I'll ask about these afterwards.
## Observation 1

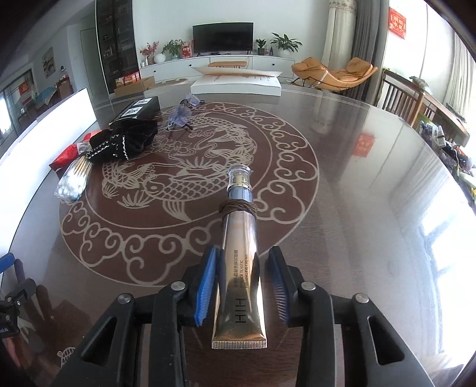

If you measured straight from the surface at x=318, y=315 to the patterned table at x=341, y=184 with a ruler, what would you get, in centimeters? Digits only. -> 16.1
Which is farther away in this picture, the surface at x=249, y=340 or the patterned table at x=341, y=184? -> patterned table at x=341, y=184
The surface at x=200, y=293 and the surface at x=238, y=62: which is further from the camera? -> surface at x=238, y=62
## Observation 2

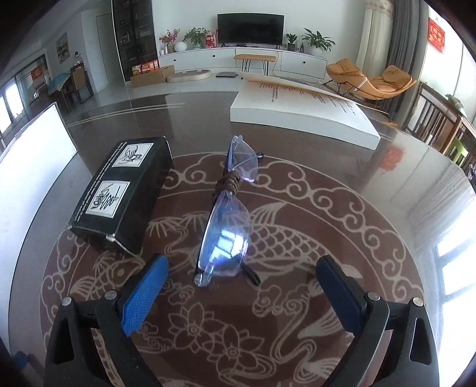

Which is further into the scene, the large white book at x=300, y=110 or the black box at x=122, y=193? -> large white book
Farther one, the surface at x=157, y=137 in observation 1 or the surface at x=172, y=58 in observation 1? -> surface at x=172, y=58 in observation 1
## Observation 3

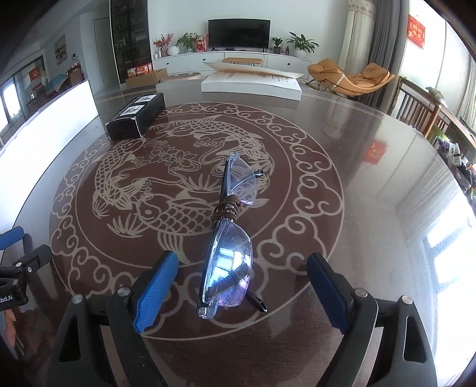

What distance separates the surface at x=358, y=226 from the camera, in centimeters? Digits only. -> 14.1
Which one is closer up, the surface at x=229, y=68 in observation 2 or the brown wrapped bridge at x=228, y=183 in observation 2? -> brown wrapped bridge at x=228, y=183 in observation 2
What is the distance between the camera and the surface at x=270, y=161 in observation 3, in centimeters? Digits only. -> 18.8
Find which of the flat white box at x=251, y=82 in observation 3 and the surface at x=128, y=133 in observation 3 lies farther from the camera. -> flat white box at x=251, y=82 in observation 3
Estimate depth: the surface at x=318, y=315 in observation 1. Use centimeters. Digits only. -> 5.6
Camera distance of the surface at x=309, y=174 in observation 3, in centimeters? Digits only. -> 17.8
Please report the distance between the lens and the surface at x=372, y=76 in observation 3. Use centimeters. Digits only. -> 122.9
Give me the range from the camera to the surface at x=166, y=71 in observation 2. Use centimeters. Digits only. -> 195.6
